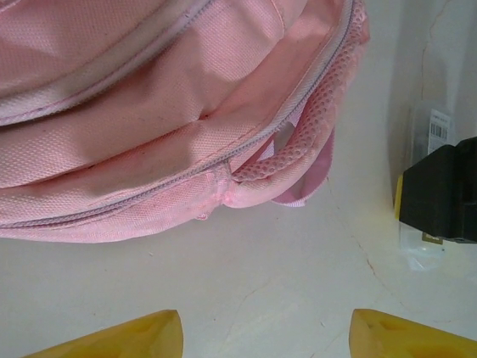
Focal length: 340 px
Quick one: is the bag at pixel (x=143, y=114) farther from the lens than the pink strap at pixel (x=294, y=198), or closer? closer
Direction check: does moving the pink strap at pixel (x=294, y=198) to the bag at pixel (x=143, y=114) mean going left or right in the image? left
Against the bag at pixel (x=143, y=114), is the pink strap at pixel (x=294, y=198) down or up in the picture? down
